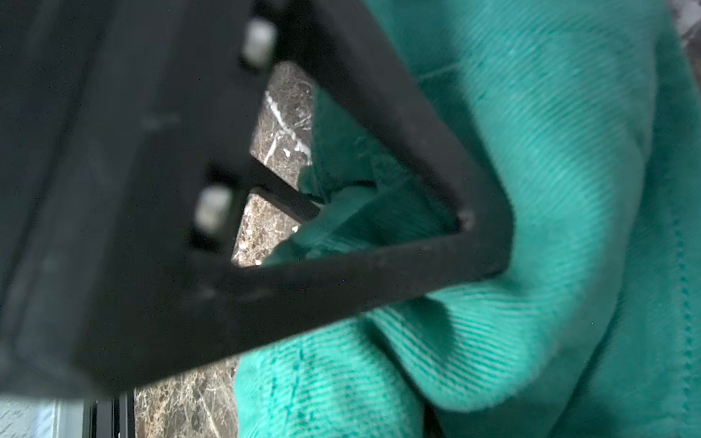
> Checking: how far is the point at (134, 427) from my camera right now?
Judging by eye, the point at (134, 427) is 8.7 inches from the camera.
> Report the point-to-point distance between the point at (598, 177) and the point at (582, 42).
The point at (598, 177) and the point at (582, 42) are 1.1 inches apart.
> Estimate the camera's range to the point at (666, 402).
The z-distance from the camera to the point at (666, 402) is 3.2 inches.
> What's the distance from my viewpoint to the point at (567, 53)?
The point at (567, 53) sits 2.6 inches from the camera.
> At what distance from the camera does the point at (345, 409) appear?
From the viewpoint of this photo, the point at (345, 409) is 2.6 inches away.
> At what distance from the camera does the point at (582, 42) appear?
The estimated depth of the point at (582, 42) from the camera is 2.6 inches.
